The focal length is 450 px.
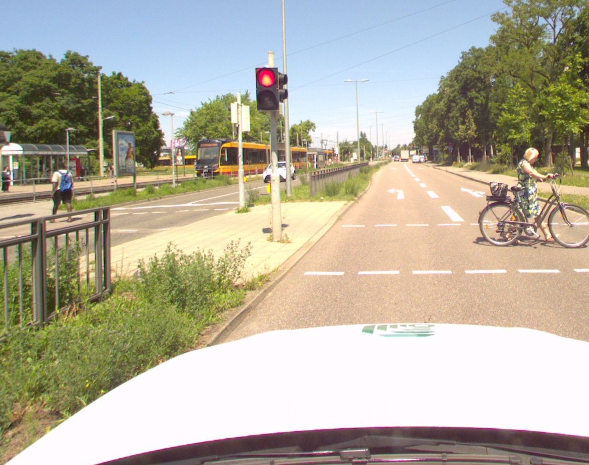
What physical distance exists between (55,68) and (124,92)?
13.0m

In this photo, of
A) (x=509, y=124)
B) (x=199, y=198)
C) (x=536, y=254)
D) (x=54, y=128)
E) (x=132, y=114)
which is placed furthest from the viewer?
(x=132, y=114)

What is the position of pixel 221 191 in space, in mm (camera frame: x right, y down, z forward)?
(-3665, -2276, 25814)

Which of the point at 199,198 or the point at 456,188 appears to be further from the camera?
the point at 199,198

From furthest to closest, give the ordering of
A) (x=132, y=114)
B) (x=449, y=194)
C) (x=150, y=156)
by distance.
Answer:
(x=150, y=156) > (x=132, y=114) > (x=449, y=194)

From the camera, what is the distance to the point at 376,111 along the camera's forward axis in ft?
224

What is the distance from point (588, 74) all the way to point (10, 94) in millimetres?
62622

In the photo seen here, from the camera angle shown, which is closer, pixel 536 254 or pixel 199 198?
pixel 536 254

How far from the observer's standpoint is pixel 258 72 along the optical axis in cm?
746

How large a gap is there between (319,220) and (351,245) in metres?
2.95

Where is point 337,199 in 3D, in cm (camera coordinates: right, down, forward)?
(149, -108, 1496)

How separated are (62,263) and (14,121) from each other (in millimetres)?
59382

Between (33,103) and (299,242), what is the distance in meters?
59.5

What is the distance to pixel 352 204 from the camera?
550 inches

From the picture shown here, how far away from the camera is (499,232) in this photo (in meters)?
7.19

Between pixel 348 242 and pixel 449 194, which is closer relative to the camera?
pixel 348 242

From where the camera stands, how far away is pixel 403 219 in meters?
10.5

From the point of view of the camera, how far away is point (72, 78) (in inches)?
2253

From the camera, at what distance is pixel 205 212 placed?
1516 centimetres

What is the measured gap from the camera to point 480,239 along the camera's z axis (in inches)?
295

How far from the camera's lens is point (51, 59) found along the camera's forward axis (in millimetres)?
61520

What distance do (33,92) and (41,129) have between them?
272 inches

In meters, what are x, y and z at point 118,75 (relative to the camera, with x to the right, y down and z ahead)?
(-27.79, -25.50, 77.70)
